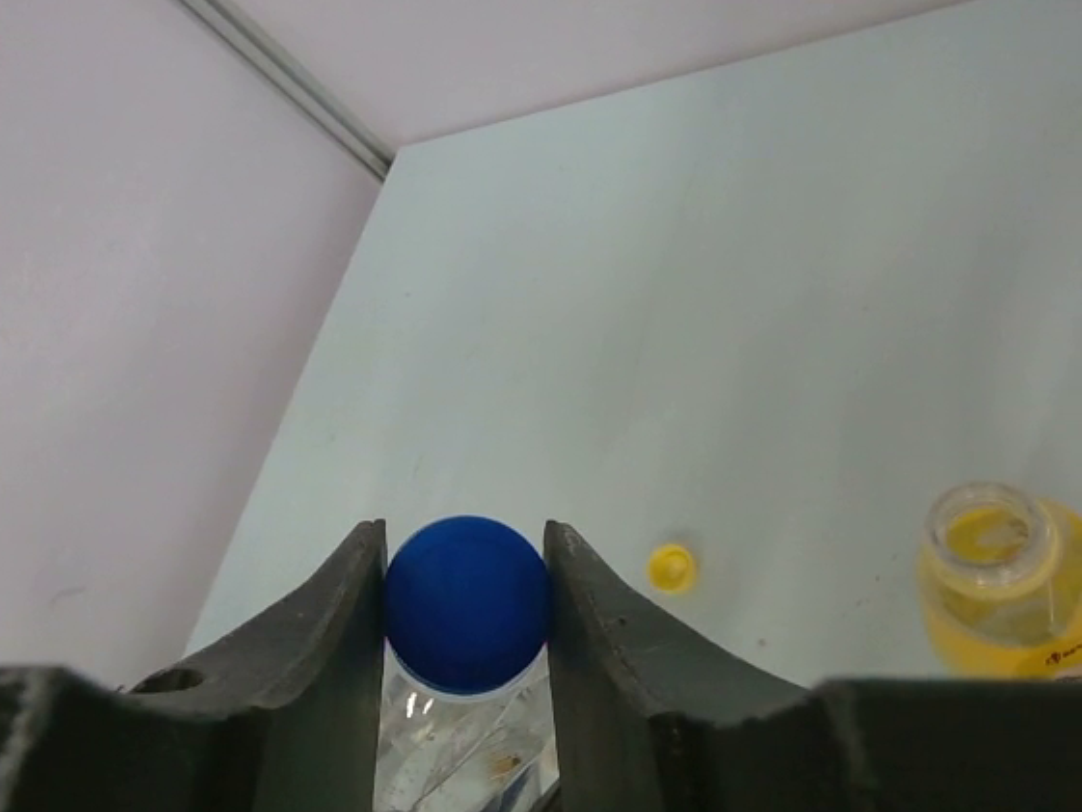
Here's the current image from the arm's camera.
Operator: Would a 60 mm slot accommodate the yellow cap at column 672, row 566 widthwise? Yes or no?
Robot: Yes
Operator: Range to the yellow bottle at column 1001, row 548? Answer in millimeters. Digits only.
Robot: 203
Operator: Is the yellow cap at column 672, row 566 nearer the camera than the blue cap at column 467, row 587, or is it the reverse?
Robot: blue cap
